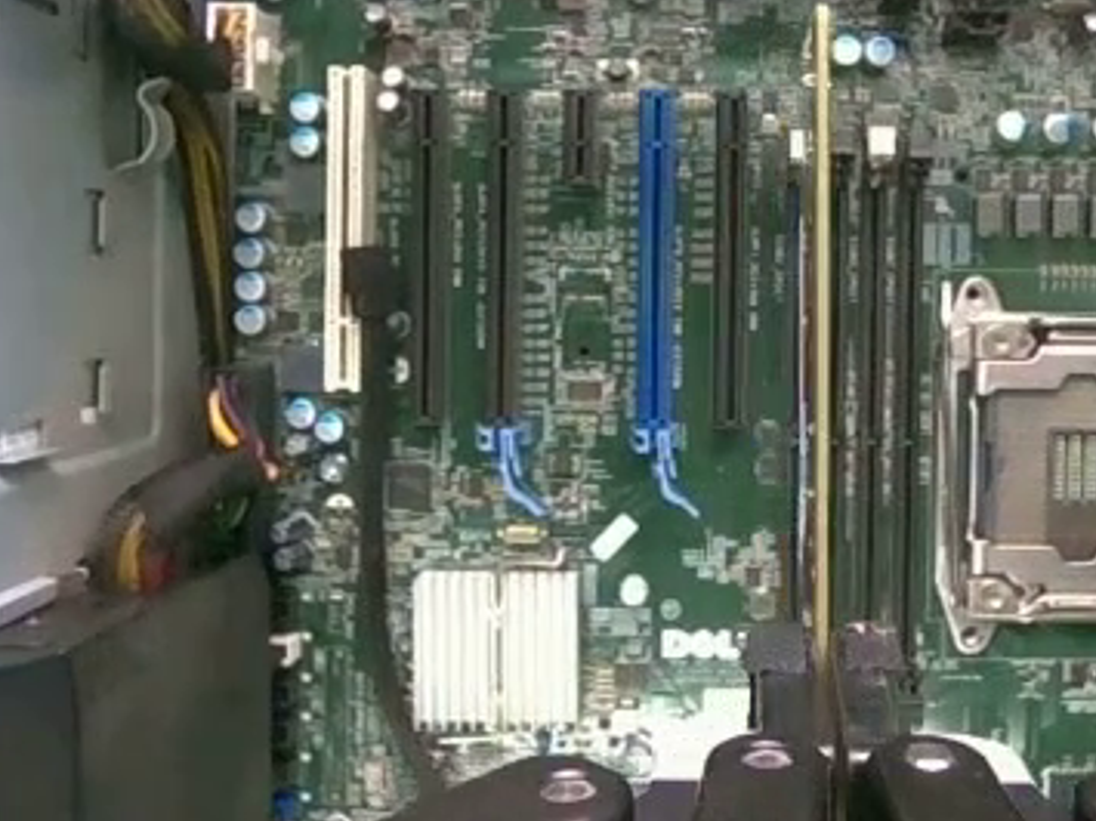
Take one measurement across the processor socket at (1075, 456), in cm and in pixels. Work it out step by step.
Physical size ≈ 8.4 cm
Endpoints: (1075, 316), (1075, 621)
Size in the image = 621 - 316 = 305 px
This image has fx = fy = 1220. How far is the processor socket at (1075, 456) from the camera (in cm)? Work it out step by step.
Depth = focal length · physical size / size in the image = 1220 · 8.4 / 305 = 33.6 cm
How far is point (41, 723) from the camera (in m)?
0.213
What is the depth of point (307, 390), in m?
0.328
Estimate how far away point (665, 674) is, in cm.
33.4
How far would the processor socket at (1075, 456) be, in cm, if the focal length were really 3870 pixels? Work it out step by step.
Depth = focal length · physical size / size in the image = 3870 · 8.4 / 305 = 106.6 cm
